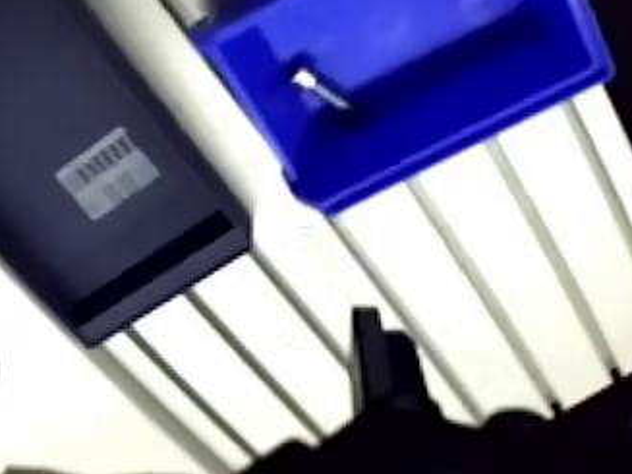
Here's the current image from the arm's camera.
Input: the depth at the spot at (609, 312)? Tell me briefly.
Output: It's about 471 mm away.
Input: Straight-line distance, the spot at (402, 293) to the spot at (540, 331)? Tell me briefly.
Output: That's roughly 101 mm.
Input: From this vantage point, how far off is the spot at (171, 103)? Tell me briefly.
Output: 392 mm from the camera.
Input: depth of the spot at (540, 331)
Tell me briefly.
Output: Roughly 473 mm from the viewpoint.
Input: From the camera, how far is the spot at (62, 86)? Tell me briefly.
Output: Approximately 377 mm.
Input: Between the spot at (62, 86) and the spot at (55, 14), how far is it? Tell me briefly.
Output: Somewhere around 40 mm.
Input: Between the spot at (55, 14) and the spot at (402, 293), which is at greater depth? Tell me briefly.
Output: The more distant is the spot at (402, 293).
